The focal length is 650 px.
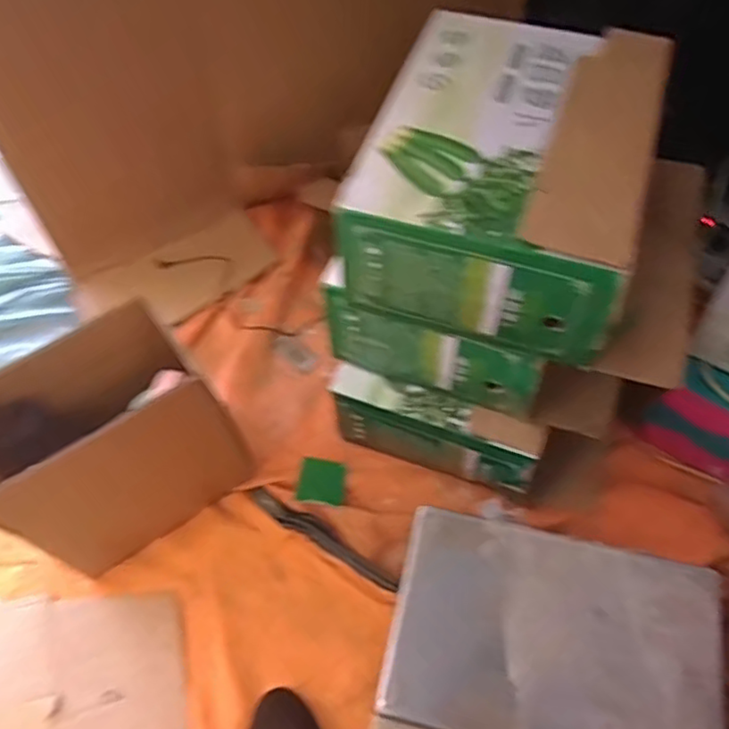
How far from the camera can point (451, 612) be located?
0.685 metres

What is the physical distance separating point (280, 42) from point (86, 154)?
0.380 meters

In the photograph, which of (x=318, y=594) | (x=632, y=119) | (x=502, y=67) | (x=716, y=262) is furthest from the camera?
(x=716, y=262)

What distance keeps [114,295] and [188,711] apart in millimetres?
687

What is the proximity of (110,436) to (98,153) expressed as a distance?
617mm

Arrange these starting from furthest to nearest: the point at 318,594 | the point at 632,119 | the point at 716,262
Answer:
the point at 716,262 > the point at 318,594 > the point at 632,119

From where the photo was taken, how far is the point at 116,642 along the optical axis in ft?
2.540

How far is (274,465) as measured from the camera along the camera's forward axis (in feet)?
2.972

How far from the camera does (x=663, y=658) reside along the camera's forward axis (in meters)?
0.664

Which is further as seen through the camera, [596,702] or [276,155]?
[276,155]

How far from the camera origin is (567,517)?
2.785ft

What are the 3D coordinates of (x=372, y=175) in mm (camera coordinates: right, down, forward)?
(7, -177, 618)

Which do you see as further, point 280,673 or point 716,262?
point 716,262

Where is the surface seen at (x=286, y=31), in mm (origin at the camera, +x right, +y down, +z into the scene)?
(-117, -497, 990)

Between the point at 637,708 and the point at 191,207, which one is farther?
the point at 191,207

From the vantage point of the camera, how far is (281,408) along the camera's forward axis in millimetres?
957

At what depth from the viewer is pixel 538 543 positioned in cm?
72.1

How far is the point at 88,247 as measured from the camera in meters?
1.097

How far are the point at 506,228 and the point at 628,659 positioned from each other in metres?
0.458

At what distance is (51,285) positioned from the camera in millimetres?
1110

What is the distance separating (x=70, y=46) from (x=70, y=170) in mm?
190

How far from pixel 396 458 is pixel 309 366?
22.3cm

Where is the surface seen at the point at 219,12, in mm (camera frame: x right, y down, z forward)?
(-220, -531, 998)
